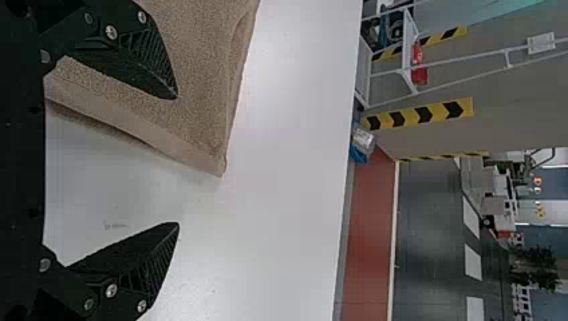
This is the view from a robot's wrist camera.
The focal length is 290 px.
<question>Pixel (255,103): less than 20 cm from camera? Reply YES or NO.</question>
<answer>NO</answer>
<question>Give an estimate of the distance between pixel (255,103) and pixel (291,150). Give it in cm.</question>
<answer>8.0 cm</answer>
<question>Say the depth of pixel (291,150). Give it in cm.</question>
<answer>37.8 cm</answer>
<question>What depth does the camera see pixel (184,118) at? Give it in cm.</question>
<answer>24.8 cm</answer>
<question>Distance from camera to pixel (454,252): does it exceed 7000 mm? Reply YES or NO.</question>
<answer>NO</answer>
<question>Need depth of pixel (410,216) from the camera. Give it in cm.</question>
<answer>326.5 cm</answer>
